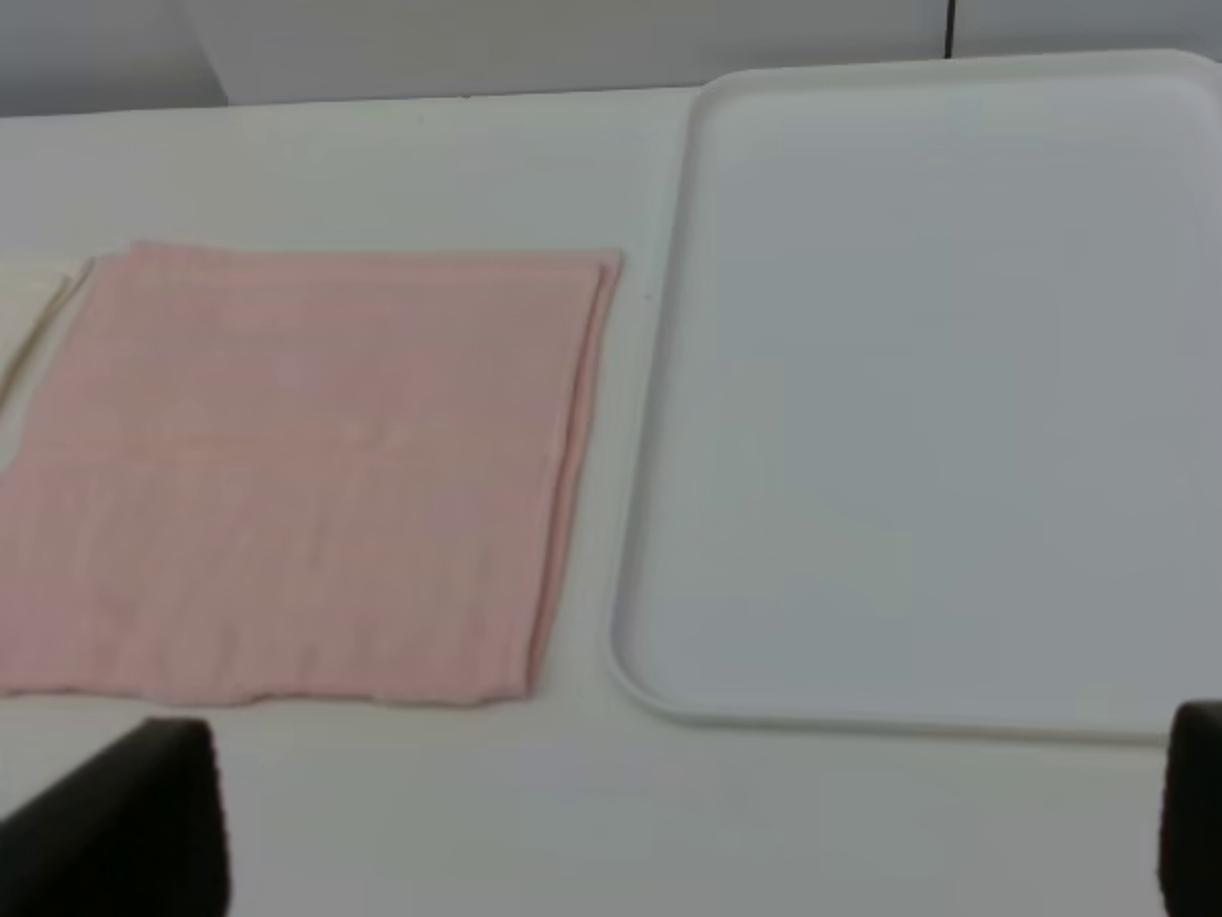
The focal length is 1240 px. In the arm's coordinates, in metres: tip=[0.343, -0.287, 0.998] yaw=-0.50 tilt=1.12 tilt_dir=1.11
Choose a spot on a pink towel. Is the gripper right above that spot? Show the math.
Pink towel: pixel (308, 465)
Where the gripper would land: below the picture
Offset right in the picture ≈ -0.156 m
Offset up in the picture ≈ 0.281 m
Picture right, in the arm's axes = (cos(yaw), sin(yaw)) = (cos(-0.50), sin(-0.50)) = (0.878, -0.479)
Picture up, in the arm's axes = (-sin(yaw), cos(yaw)) = (0.479, 0.878)
Move = offset right × picture right + offset up × picture up = -0.156 × (0.878, -0.479) + 0.281 × (0.479, 0.878) = (-0.002, 0.321) m
Target = tip + move = (0.343, -0.287) + (-0.002, 0.321) = (0.341, 0.034) m
Distance to move = √((-0.002)² + 0.321²) = 0.321 m
Lined up (within 0.02 m)? 0.321 ≥ 0.02, so no
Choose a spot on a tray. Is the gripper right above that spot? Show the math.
Tray: pixel (960, 373)
Where the gripper would land: below the picture
Offset right in the picture ≈ 0.114 m
Offset up in the picture ≈ 0.310 m
Picture right, in the arm's axes = (cos(yaw), sin(yaw)) = (cos(-0.50), sin(-0.50)) = (0.878, -0.479)
Picture up, in the arm's axes = (-sin(yaw), cos(yaw)) = (0.479, 0.878)
Move = offset right × picture right + offset up × picture up = 0.114 × (0.878, -0.479) + 0.310 × (0.479, 0.878) = (0.249, 0.218) m
Target = tip + move = (0.343, -0.287) + (0.249, 0.218) = (0.592, -0.069) m
Distance to move = √(0.249² + 0.218²) = 0.331 m
Lined up (within 0.02 m)? 0.331 ≥ 0.02, so no
